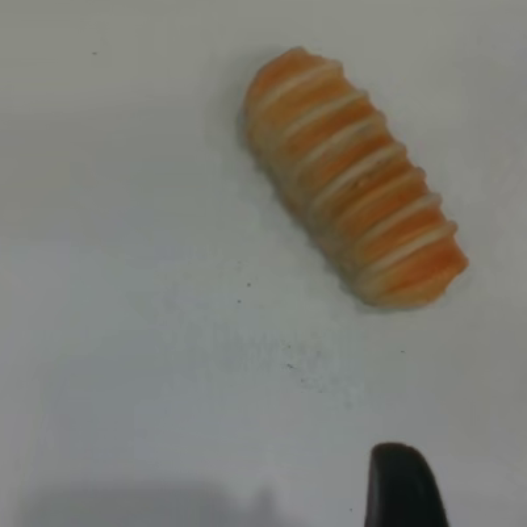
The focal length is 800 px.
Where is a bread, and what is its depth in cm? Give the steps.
Position in the image: (356, 175)
Opposite edges: (266, 65), (432, 300)
Apparent span = √((432 − 266)² + (300 − 65)²) = 288 px
Real span ≈ 14.5 cm
Depth = focal length × real span / apparent span = 800 × 14.5 / 288 = 40.3 cm
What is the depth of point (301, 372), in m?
0.406
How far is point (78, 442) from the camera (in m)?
0.387
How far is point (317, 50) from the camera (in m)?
0.447
